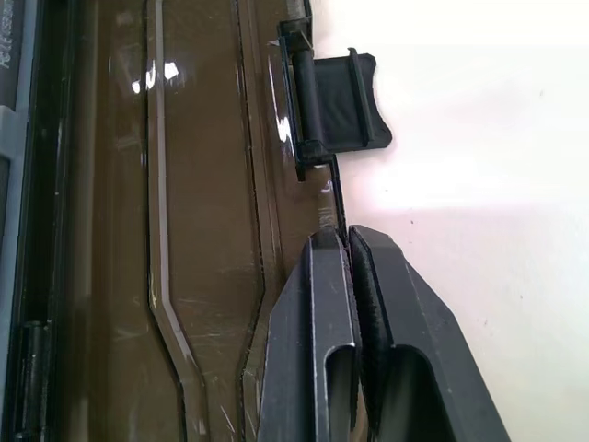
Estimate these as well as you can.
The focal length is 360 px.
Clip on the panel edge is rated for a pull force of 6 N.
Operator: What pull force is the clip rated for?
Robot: 6 N
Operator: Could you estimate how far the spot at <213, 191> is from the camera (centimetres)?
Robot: 10.7
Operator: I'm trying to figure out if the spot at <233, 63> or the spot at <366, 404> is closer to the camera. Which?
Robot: spot at <366, 404>
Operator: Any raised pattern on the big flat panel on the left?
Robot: Long ridges that bend near the bottom
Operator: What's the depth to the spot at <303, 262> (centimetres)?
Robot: 8.2
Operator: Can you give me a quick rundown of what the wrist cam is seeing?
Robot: The gripper's two dark fingers come in from the bottom, closed or nearly closed at the edge of a translucent brown plastic lid or case. A black clip sticks out from that edge above the fingertips. The right side is a plain, bright surface.
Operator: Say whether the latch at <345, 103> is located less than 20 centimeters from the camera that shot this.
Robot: yep
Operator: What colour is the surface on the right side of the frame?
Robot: White, slightly pinkish in places
